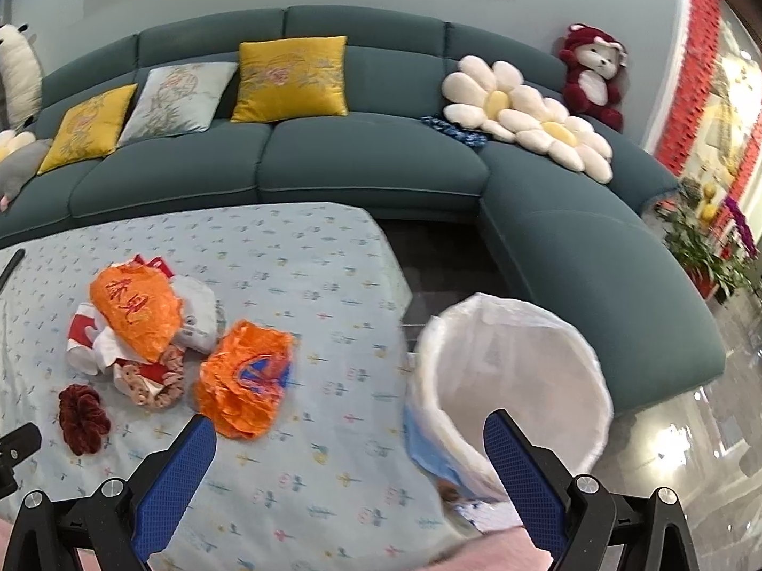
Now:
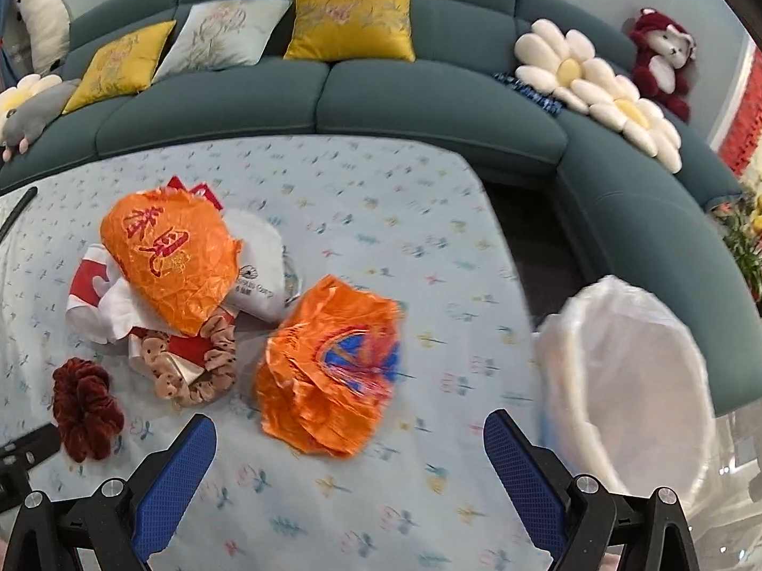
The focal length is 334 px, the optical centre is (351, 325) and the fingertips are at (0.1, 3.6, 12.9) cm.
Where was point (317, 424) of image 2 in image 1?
[234, 416]
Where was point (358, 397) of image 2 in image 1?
[258, 396]
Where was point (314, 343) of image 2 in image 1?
[233, 365]
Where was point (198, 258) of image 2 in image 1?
[156, 312]
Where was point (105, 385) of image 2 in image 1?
[97, 401]
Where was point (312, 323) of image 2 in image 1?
[232, 352]
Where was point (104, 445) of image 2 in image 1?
[97, 442]
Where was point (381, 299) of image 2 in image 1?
[280, 333]
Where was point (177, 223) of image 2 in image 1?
[141, 289]
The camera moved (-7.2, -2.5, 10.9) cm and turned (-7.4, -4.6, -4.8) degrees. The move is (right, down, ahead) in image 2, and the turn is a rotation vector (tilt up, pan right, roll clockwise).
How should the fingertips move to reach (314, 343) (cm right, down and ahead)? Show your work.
Match in image 1: (233, 365)
Lens distortion: too large to triangulate
Depth: about 23.9 cm
Right of the camera = (x - centre x) * depth / focal length = (314 - 351) * 23.9 / 334 = -2.6 cm
Down from the camera = (y - centre y) * depth / focal length = (343 - 325) * 23.9 / 334 = 1.3 cm
Offset = (right, down, depth) - fingertips = (-2.6, 1.3, 23.9) - (0.1, 3.6, 12.9) = (-2.7, -2.3, 11.0) cm
Would closing now pinch that exact spot? no
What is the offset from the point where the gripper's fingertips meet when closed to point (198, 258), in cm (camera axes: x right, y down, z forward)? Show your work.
Match in image 1: (156, 312)
Lens distortion: too large to triangulate
Depth: about 19.3 cm
Right of the camera: about -9.8 cm
Down from the camera: about -4.3 cm
Offset = (right, down, depth) - fingertips = (-9.8, -4.3, 19.3) - (0.1, 3.6, 12.9) = (-9.9, -7.9, 6.4) cm
Would closing now pinch that exact spot? no
